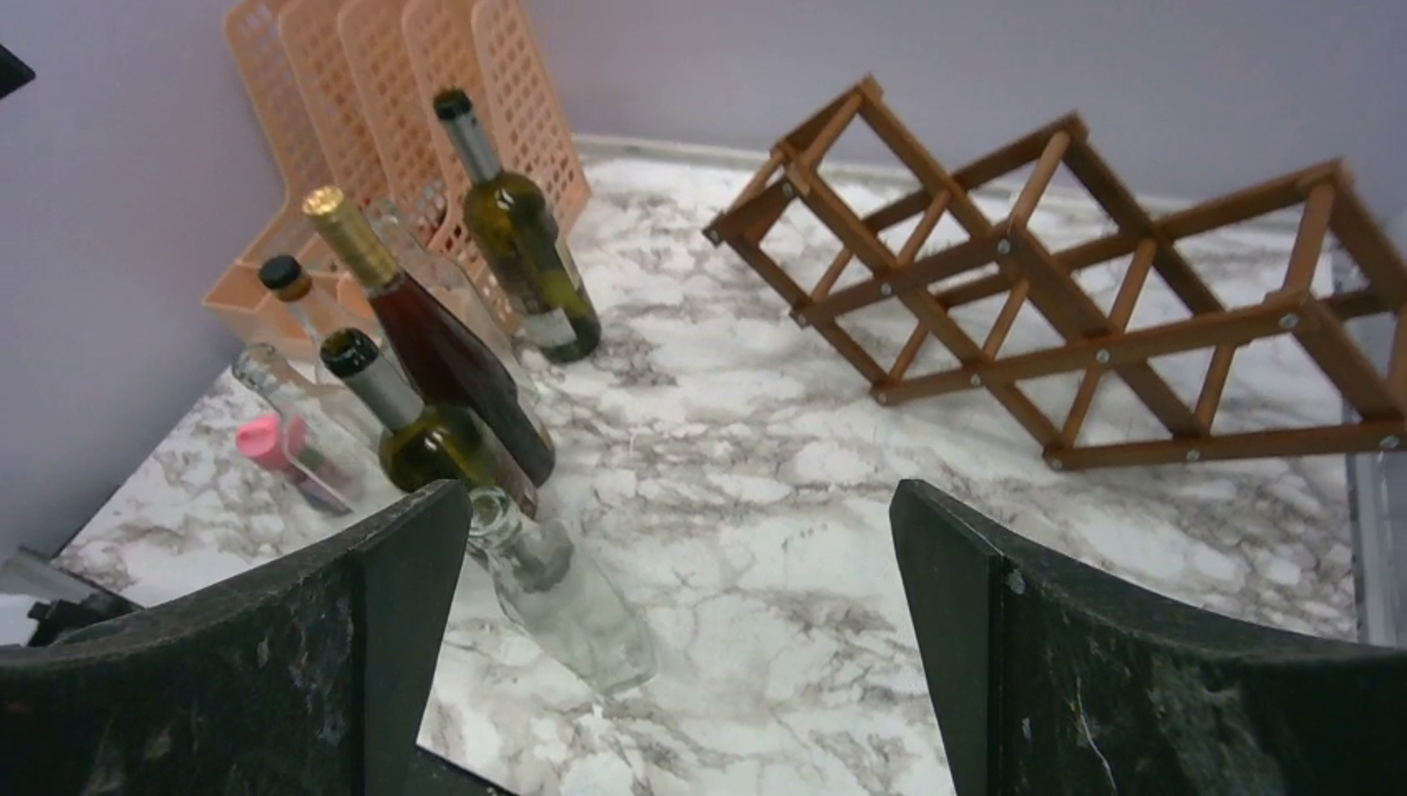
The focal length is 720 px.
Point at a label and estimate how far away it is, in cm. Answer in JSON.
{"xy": [550, 330], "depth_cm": 70.5}
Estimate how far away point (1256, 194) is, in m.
0.46
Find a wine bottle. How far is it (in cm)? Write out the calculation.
Pixel: (437, 446)
Opposite edges: (391, 480), (445, 406)
Span in pixels = √((445 − 391)² + (480 − 406)²) = 92 px
True span ≈ 5.9 cm
Distance from the camera = focal length × true span ÷ span in pixels = 720 × 5.9 ÷ 92 = 46.2 cm
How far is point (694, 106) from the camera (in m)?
0.89
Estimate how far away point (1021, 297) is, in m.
0.59
